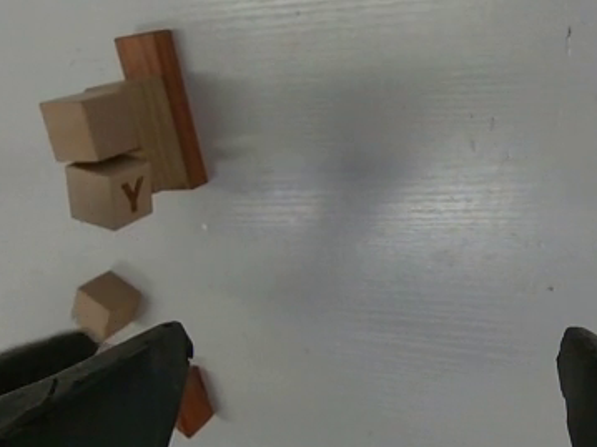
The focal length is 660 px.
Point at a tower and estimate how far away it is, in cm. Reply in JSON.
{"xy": [123, 147], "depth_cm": 33.4}
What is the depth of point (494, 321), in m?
0.356
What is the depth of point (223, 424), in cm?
47.7
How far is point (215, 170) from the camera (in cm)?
38.8
